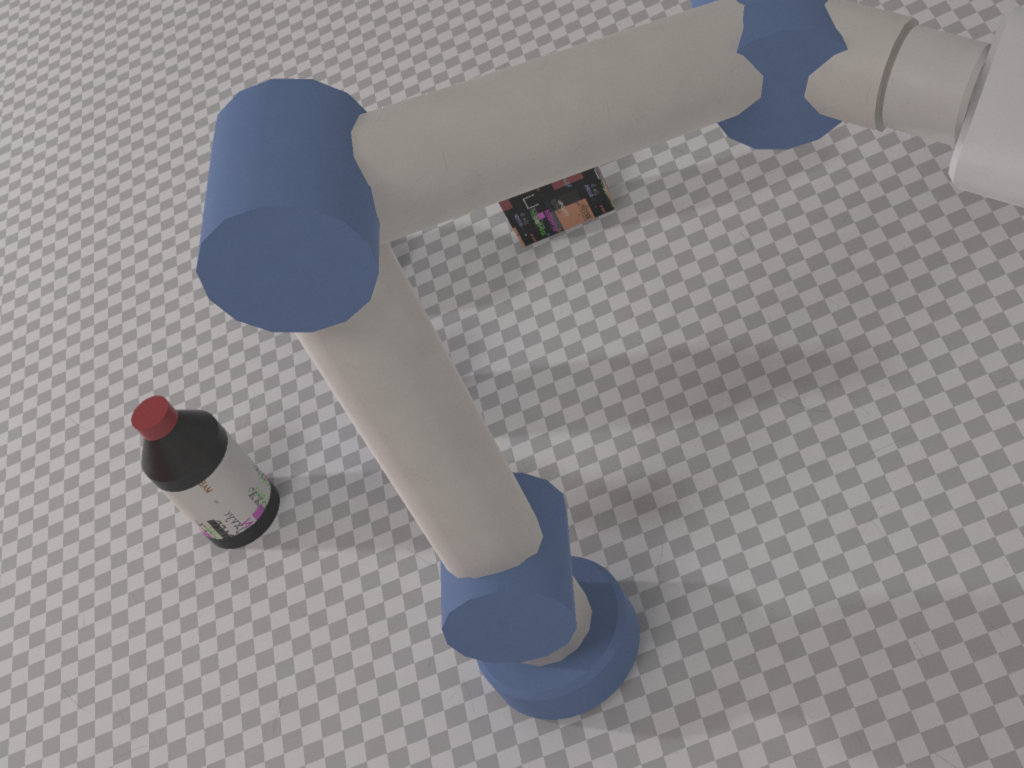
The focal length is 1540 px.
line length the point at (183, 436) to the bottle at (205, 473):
0.031 m
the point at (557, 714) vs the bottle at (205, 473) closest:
The point at (557, 714)
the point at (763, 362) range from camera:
1.078 m
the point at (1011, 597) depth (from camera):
0.900 m
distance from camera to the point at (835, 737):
0.889 m
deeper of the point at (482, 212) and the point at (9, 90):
The point at (9, 90)
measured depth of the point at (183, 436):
1.092 m
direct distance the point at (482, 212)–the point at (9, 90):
0.715 m
